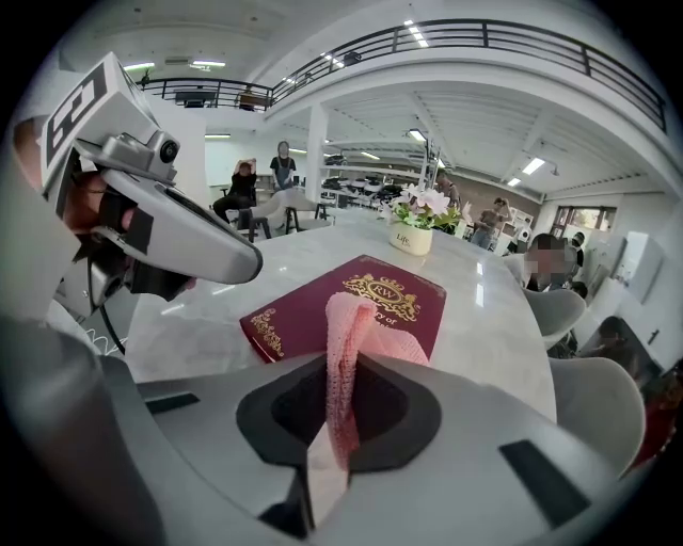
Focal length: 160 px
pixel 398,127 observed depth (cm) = 310.9
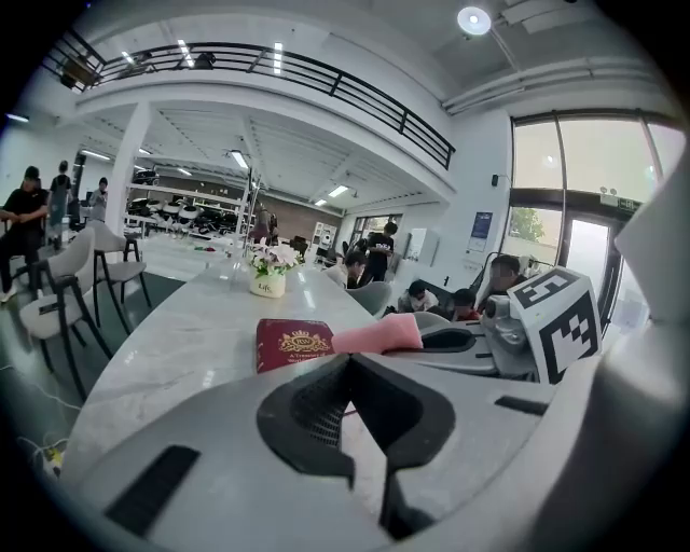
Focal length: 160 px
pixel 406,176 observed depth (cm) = 242.6
